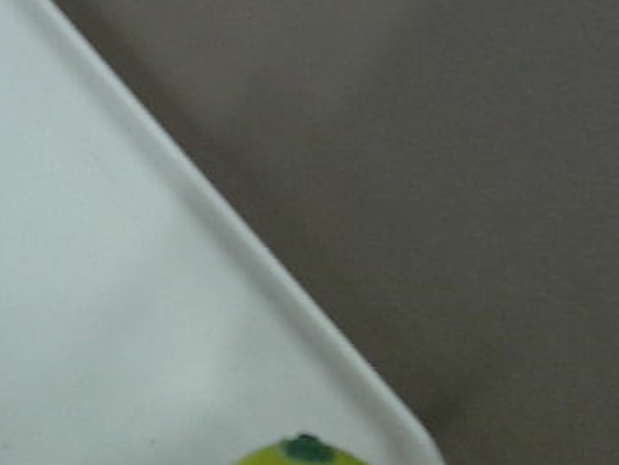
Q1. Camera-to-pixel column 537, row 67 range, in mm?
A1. 224

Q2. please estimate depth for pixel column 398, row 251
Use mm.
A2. 228

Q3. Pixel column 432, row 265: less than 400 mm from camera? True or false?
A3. true

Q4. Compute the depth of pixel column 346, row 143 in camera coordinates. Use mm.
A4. 231

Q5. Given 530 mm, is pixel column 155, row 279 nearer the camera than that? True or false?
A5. true

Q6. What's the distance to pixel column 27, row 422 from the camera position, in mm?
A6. 242

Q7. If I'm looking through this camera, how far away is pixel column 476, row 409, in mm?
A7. 223

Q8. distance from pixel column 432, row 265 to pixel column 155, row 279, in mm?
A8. 79

